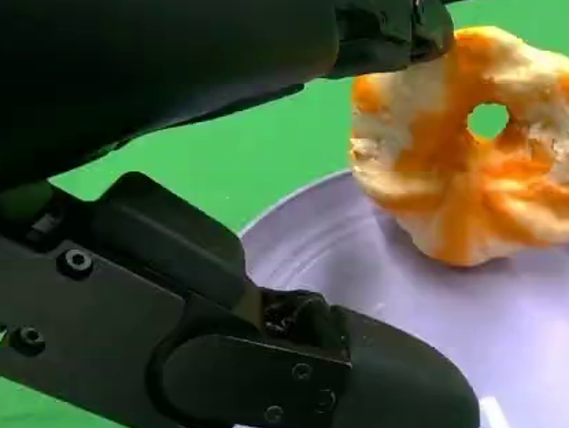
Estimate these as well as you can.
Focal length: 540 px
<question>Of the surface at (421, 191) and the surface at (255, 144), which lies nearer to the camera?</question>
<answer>the surface at (421, 191)</answer>
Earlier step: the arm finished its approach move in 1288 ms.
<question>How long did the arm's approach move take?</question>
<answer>1288 ms</answer>
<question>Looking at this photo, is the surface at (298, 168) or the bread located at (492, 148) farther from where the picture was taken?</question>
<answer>the surface at (298, 168)</answer>
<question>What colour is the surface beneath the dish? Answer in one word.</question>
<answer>Green</answer>
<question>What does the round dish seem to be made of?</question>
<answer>Probably plastic</answer>
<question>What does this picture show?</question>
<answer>A black robotic gripper is near an orange and cream ring-shaped item with a hole in it, above a pale purple round dish on a green surface.</answer>
